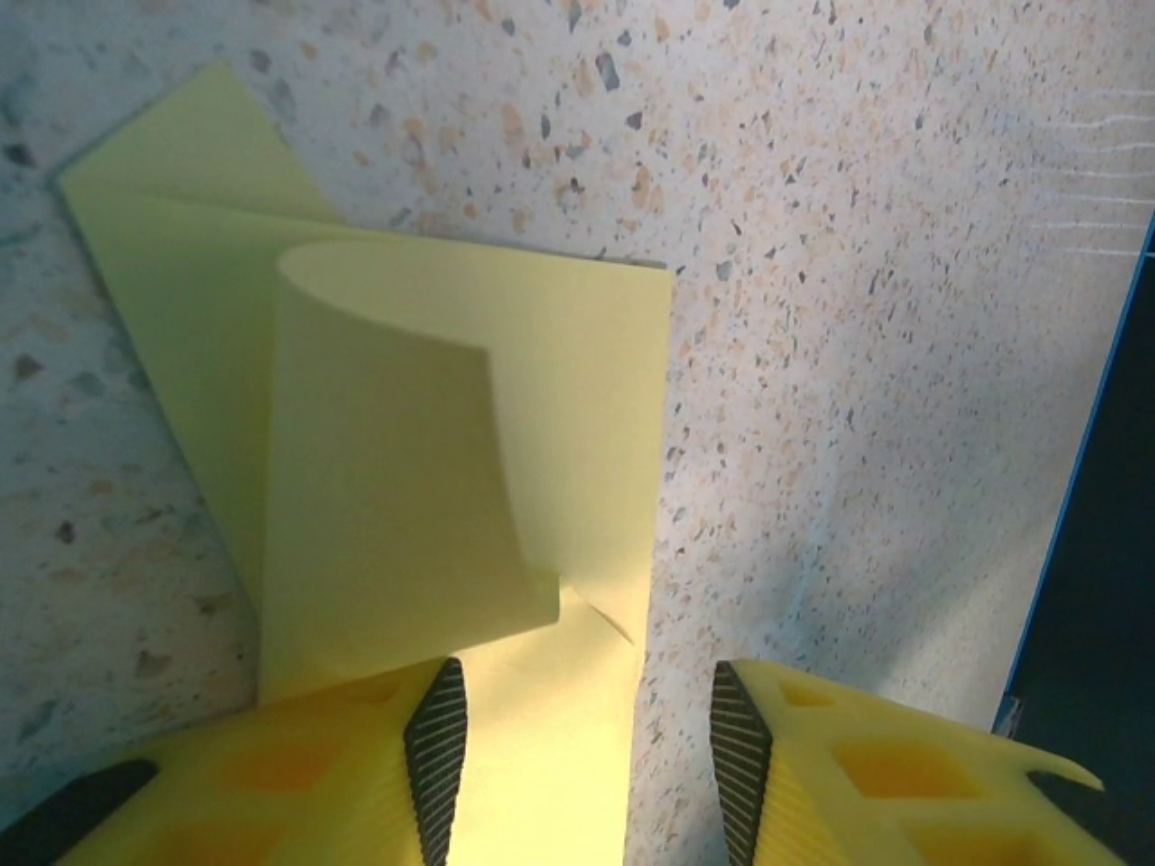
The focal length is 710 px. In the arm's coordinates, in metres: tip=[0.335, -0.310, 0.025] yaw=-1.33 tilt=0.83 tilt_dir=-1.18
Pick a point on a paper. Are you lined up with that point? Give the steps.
Paper: pixel (415, 423)
Going straight down, the gripper lands at: (526, 650)
Error right in the picture ≈ -0.014 m
Error up in the picture ≈ 0.039 m
Picture right, in the arm's axes = (cos(yaw), sin(yaw)) = (cos(-1.33), sin(-1.33)) = (0.238, -0.971)
Picture up, in the arm's axes = (-sin(yaw), cos(yaw)) = (0.971, 0.238)
Move = error right × picture right + error up × picture up = -0.014 × (0.238, -0.971) + 0.039 × (0.971, 0.238) = (0.035, 0.023) m
New position = tip + move = (0.335, -0.310) + (0.035, 0.023) = (0.370, -0.287) m
Length of the move = √(0.035² + 0.023²) = 0.042 m
Lined up (within 0.02 m)? 0.042 ≥ 0.02, so no
